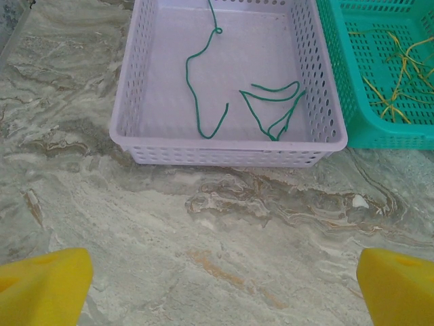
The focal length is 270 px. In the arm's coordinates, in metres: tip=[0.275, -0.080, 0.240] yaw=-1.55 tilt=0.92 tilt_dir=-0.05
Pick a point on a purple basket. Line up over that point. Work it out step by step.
Purple basket: pixel (223, 153)
Where the gripper would land: (207, 287)
Gap right in the image ~ 0.014 m
Gap up in the image ~ 0.136 m
Image right, in the arm's axes = (cos(yaw), sin(yaw)) = (cos(-1.55), sin(-1.55)) = (0.021, -1.000)
Image up, in the arm's axes = (-sin(yaw), cos(yaw)) = (1.000, 0.021)
Move = gap right * image right + gap up * image up = 0.014 * (0.021, -1.000) + 0.136 * (1.000, 0.021) = (0.136, -0.011) m
Goal = tip + move = (0.275, -0.080) + (0.136, -0.011) = (0.411, -0.091) m
Distance to move = sqrt(0.136**2 + (-0.011)**2) = 0.136 m
Lined up to begin with (within 0.02 m)? 0.136 >= 0.02, so no
